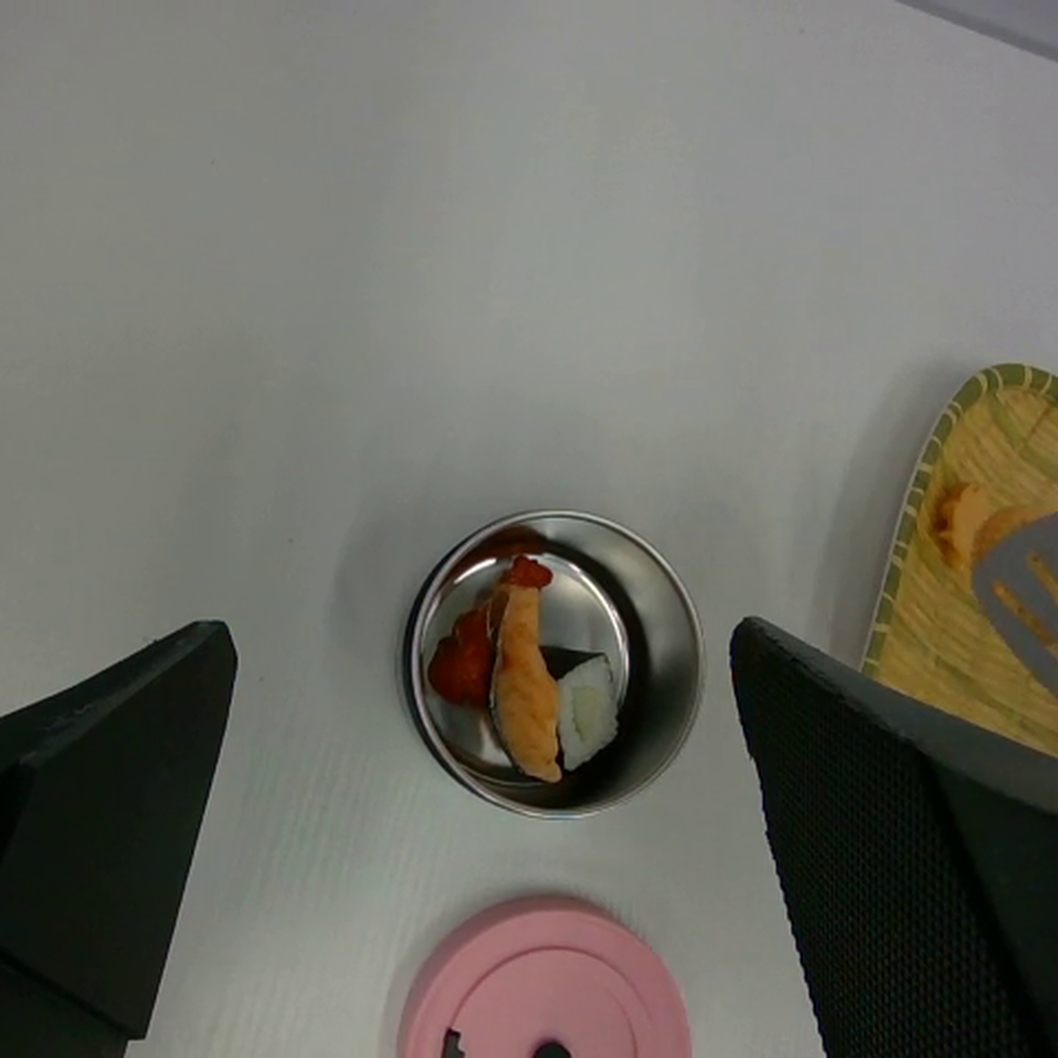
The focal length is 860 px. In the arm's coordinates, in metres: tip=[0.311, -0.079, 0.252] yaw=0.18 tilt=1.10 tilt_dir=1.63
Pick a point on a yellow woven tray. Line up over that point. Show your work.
Yellow woven tray: at (1023, 435)
Going straight down, the gripper lands at: (360, 690)
Error right in the image ≈ 0.339 m
Error up in the image ≈ 0.132 m
Image right, in the arm's axes = (cos(yaw), sin(yaw)) = (cos(0.18), sin(0.18)) = (0.984, 0.179)
Image up, in the arm's axes = (-sin(yaw), cos(yaw)) = (-0.179, 0.984)
Move = error right · image right + error up · image up = 0.339 · (0.984, 0.179) + 0.132 · (-0.179, 0.984) = (0.310, 0.191) m
New position = tip + move = (0.311, -0.079) + (0.310, 0.191) = (0.621, 0.112) m
Length of the move = √(0.310² + 0.191²) = 0.364 m
Lined up already (within 0.02 m)? 0.364 ≥ 0.02, so no
